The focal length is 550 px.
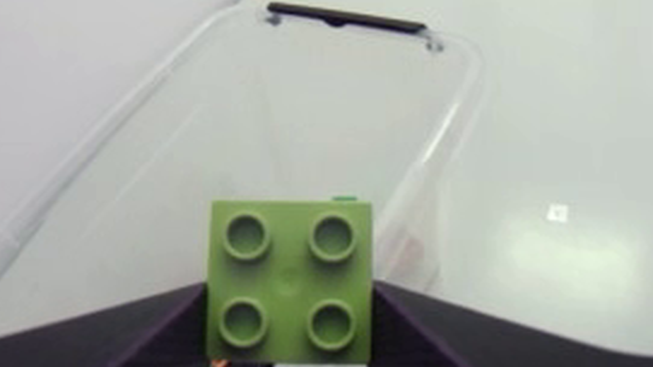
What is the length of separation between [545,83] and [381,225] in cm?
36.2

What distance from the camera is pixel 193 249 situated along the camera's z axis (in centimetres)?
37.2

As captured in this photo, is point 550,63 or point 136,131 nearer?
point 136,131

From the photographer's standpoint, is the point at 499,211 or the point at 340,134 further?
the point at 499,211

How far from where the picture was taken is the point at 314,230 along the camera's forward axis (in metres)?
0.102

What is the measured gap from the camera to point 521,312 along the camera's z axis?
0.357m

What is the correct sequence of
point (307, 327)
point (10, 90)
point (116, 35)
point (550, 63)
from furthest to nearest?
point (116, 35), point (550, 63), point (10, 90), point (307, 327)

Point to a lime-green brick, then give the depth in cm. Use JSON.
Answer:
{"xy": [290, 278], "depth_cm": 10.1}

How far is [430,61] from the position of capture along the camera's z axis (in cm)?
29.4

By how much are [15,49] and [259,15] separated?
0.279 metres

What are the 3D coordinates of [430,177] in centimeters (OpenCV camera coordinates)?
(4.4, -0.2, 23.2)

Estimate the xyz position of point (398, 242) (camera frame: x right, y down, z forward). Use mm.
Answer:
(29, 24, 219)

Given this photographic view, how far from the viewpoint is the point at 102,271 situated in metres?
0.310

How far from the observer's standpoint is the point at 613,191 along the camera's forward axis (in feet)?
1.319

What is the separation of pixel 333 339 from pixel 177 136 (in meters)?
0.266

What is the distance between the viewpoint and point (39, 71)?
484mm

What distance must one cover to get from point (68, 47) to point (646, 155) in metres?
0.567

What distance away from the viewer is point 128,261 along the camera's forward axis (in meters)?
0.326
